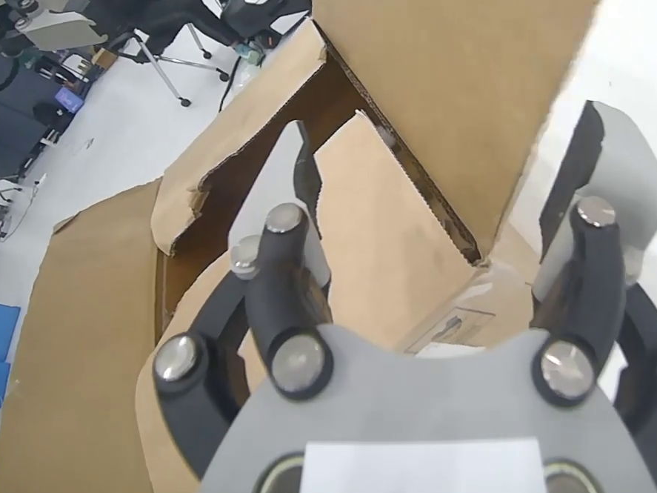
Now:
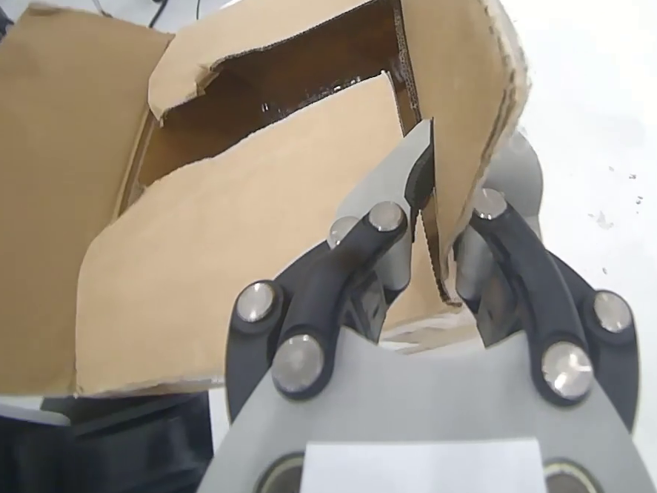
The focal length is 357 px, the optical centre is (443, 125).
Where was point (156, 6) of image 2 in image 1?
[225, 84]
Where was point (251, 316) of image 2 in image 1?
on the gripper
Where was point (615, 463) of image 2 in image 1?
on the gripper
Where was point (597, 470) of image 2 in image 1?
on the gripper
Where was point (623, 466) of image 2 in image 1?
on the gripper
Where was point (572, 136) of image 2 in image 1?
out of view
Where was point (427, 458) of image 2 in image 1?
on the gripper
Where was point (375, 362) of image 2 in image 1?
on the gripper
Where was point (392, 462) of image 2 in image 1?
on the gripper
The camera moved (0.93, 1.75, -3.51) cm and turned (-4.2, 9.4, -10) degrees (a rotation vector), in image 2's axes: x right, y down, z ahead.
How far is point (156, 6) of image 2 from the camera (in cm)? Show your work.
Same point in image 1: (225, 84)
Lens distortion: too large to triangulate
Estimated depth ≈ 193.0 cm
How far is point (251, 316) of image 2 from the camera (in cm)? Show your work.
Same point in image 1: it moves with the camera, so can't triangulate
Estimated depth ≈ 6.6 cm
